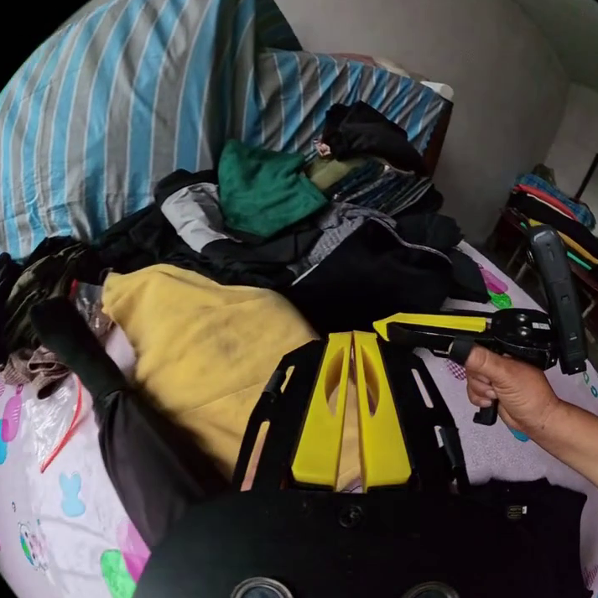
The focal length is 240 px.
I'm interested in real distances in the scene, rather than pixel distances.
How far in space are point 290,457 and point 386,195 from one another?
1.076 m

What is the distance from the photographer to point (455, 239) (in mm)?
918

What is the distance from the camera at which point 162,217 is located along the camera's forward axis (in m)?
0.780

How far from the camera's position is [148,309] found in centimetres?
50.2

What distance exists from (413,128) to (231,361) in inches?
59.18

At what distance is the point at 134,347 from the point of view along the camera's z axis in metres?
0.468

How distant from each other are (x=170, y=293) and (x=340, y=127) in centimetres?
82.9

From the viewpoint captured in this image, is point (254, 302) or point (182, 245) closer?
point (254, 302)

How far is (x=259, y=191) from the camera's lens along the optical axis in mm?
806

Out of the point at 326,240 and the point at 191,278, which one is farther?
the point at 326,240

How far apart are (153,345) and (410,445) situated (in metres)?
0.531

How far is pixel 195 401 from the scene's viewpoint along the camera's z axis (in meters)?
0.403

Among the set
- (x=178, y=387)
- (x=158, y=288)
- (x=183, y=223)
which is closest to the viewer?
(x=178, y=387)

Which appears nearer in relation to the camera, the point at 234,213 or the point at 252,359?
the point at 252,359

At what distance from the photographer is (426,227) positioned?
0.927m

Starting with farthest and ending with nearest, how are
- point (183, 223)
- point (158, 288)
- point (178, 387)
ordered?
point (183, 223) > point (158, 288) > point (178, 387)

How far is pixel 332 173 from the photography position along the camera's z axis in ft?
2.901

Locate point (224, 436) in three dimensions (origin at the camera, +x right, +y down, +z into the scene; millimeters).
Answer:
(-140, 231, 361)

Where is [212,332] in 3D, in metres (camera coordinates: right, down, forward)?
(-0.178, 0.063, 0.469)

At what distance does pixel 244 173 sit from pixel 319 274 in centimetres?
50.4

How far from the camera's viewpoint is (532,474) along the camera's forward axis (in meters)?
0.249

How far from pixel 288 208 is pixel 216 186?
0.915 feet

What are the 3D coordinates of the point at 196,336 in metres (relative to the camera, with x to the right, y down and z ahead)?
(-0.209, 0.069, 0.459)
